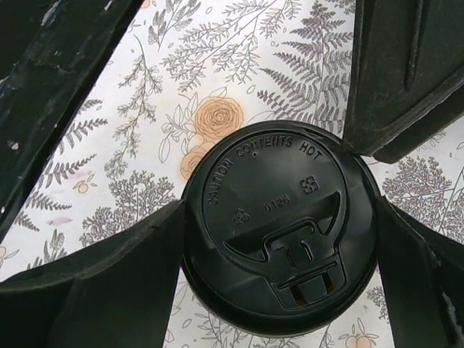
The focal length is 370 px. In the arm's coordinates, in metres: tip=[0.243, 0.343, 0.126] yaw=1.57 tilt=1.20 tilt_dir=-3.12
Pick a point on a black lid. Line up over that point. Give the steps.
Black lid: pixel (279, 257)
Spot straight below the gripper: (280, 209)
Offset right in the image ~ 0.000 m
Offset up in the image ~ -0.019 m
Image right, in the arm's axes = (cos(yaw), sin(yaw)) = (cos(1.57), sin(1.57)) = (0.001, 1.000)
Image up, in the arm's axes = (-sin(yaw), cos(yaw)) = (-1.000, 0.001)
Move = offset right * image right + offset up * image up = 0.000 * (0.001, 1.000) + (-0.019) * (-1.000, 0.001) = (0.019, 0.000) m
New position = tip + move = (0.243, 0.343) + (0.019, 0.000) = (0.262, 0.343) m
Length of the move = sqrt(0.019**2 + 0.000**2) = 0.019 m
Lined up to begin with (within 0.02 m)? 0.019 < 0.02, so yes
